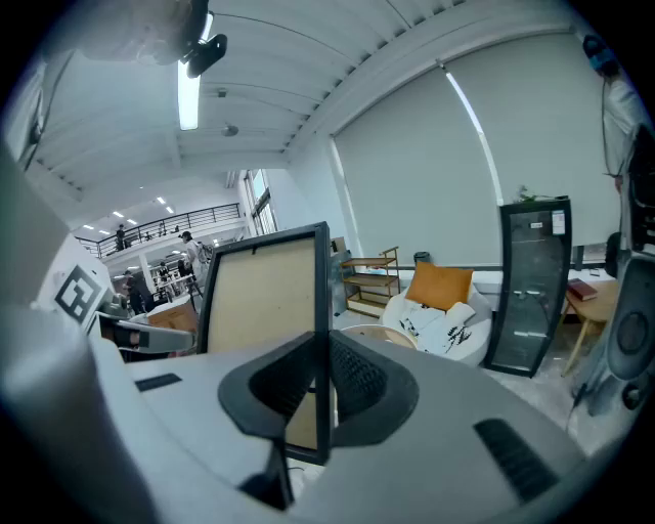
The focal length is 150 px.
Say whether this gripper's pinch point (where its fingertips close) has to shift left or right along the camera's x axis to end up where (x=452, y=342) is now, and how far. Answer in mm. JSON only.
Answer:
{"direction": "right", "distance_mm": 880}

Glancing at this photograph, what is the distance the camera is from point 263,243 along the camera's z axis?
0.145 m

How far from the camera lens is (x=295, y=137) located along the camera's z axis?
7.459ft

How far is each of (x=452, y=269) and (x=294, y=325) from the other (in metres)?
1.512

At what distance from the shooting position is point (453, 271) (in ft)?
3.613

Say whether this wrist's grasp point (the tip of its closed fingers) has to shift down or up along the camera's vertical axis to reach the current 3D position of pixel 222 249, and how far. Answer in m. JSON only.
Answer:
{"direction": "up", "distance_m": 0.061}

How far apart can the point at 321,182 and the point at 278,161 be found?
3.719 feet

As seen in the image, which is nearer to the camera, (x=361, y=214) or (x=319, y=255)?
(x=319, y=255)

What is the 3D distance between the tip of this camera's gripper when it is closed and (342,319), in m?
1.938

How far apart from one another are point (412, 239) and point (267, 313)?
1893 millimetres

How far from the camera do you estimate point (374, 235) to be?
207.2 cm

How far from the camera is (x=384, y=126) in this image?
145.4 cm

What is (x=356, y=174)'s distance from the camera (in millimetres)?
1986

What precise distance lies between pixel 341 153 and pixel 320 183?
1.859 ft

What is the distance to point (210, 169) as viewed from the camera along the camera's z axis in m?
1.921

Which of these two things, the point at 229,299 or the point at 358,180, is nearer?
the point at 229,299

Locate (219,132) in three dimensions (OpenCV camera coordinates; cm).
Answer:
(-145.8, -171.1, 153.2)

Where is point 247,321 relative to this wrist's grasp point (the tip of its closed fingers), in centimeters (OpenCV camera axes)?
(-6.5, 0.8, 2.2)

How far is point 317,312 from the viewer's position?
115mm

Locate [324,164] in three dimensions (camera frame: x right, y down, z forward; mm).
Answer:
(-1, -1386, 2124)

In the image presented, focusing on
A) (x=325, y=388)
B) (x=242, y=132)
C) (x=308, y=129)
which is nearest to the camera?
(x=325, y=388)

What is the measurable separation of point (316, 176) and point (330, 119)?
90.0cm

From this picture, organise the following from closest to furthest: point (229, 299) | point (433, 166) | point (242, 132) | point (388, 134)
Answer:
1. point (229, 299)
2. point (433, 166)
3. point (388, 134)
4. point (242, 132)

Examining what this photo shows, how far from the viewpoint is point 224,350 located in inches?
4.94

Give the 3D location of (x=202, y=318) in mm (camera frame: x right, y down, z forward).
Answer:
(-135, 69, 136)

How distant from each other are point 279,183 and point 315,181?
4.462ft

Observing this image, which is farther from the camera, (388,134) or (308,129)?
(308,129)
